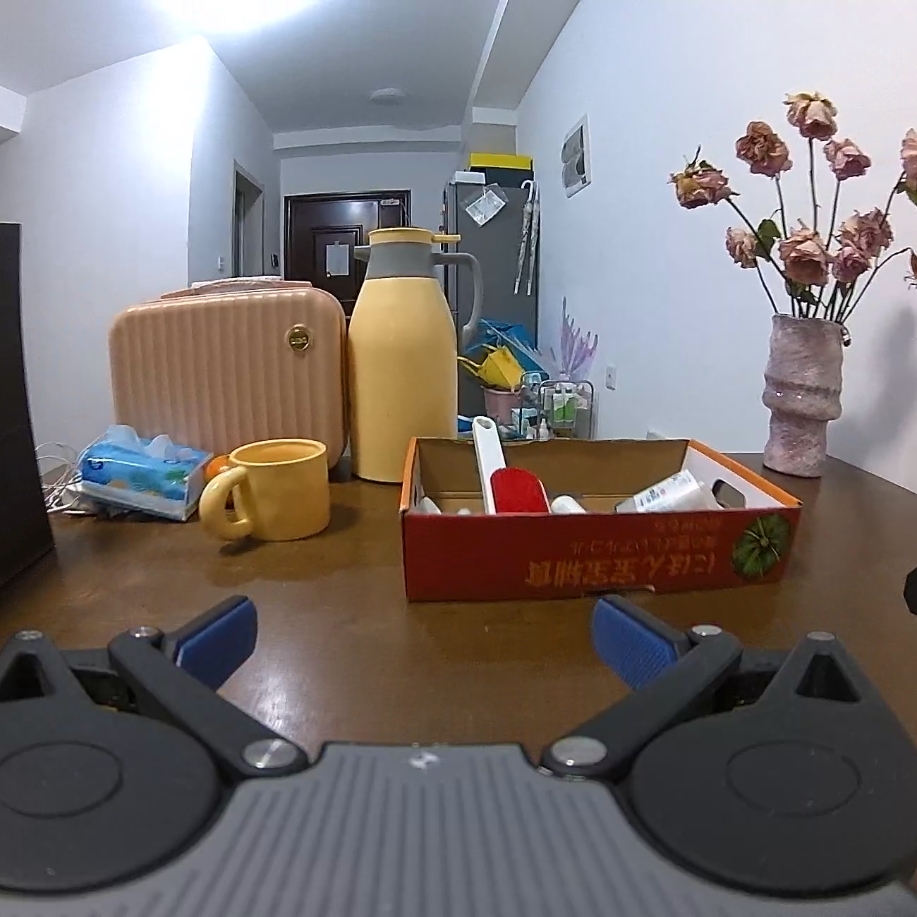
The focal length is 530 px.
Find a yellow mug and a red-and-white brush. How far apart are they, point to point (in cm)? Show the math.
Yellow mug: pixel (274, 488), depth: about 46.5 cm
Red-and-white brush: pixel (510, 480), depth: about 47.7 cm
Gap across the image: about 21.5 cm
Depth gap = 47.7 - 46.5 = 1.2 cm
Total distance = sqrt(gap across the image^2 + depth gap^2) = sqrt(21.5^2 + 1.2^2) = 21.5 cm
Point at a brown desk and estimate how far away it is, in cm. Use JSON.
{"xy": [358, 621], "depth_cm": 35.7}
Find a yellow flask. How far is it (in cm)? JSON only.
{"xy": [404, 360], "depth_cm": 61.3}
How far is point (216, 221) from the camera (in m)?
2.872
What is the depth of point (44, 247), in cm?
235.3
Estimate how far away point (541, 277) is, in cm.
299.4
